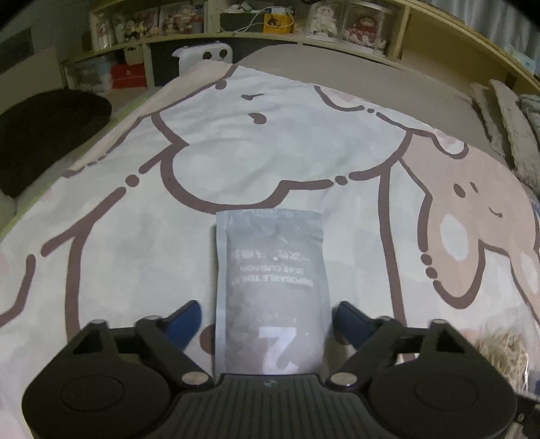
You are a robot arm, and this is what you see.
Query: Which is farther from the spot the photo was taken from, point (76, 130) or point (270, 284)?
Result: Point (76, 130), I'd say.
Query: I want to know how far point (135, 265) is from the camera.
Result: It's 6.1 inches away.
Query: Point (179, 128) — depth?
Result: The camera is 9.9 inches from point (179, 128).
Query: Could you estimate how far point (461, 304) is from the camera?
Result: Close to 6.8 inches.
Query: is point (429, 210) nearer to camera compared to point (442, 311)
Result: No
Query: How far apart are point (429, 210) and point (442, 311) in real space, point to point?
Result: It's about 4.5 inches.
